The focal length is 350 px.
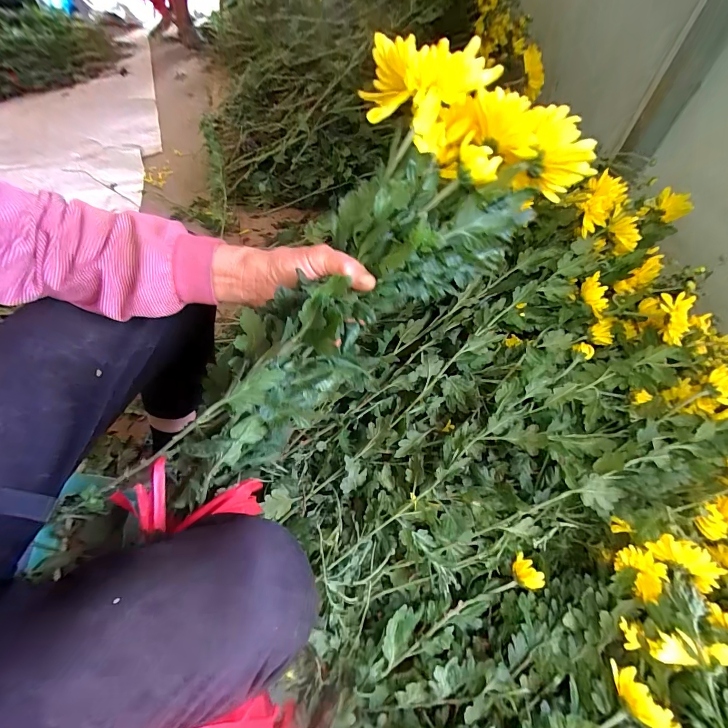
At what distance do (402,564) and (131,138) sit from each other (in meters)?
1.782

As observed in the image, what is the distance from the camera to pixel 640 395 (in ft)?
1.792

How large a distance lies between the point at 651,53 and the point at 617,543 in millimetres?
1146

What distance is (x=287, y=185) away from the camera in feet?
3.376

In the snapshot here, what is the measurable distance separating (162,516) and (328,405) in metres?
0.295

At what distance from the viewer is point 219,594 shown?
22.4cm

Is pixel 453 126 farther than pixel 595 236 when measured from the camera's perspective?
No

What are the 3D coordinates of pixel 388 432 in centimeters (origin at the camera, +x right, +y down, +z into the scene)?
(4.1, 11.1, 57.2)

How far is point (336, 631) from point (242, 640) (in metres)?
0.373

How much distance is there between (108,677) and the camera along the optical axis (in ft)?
0.683

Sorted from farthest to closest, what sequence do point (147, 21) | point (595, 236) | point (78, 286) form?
1. point (147, 21)
2. point (595, 236)
3. point (78, 286)

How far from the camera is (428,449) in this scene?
1.914ft

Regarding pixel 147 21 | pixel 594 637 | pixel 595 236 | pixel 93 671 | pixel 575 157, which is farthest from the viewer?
pixel 147 21

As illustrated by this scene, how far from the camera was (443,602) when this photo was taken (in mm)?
526

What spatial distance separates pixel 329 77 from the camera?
2.876ft

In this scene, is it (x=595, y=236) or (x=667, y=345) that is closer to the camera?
(x=667, y=345)

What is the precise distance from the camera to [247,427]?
370 millimetres

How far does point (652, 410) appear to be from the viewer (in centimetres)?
50.8

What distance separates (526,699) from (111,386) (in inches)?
24.32

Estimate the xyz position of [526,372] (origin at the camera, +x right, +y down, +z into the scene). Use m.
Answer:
(0.262, 0.013, 0.570)

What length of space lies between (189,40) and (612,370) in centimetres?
257.2

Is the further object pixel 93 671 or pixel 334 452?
pixel 334 452

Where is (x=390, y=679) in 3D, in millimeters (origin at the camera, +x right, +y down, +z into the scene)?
(36, 425, 473)
